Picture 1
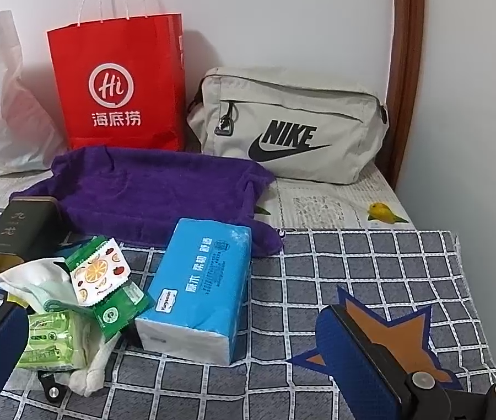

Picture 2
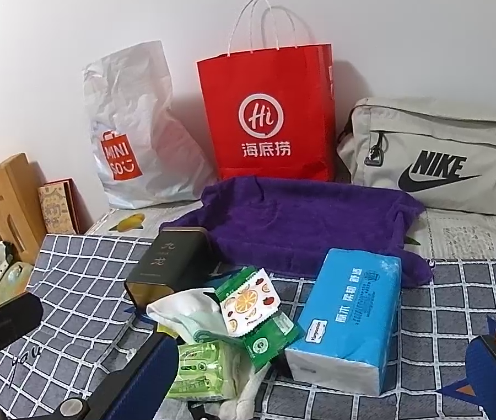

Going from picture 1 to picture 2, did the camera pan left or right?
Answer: Left.
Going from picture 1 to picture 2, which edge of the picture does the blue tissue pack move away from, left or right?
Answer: Left.
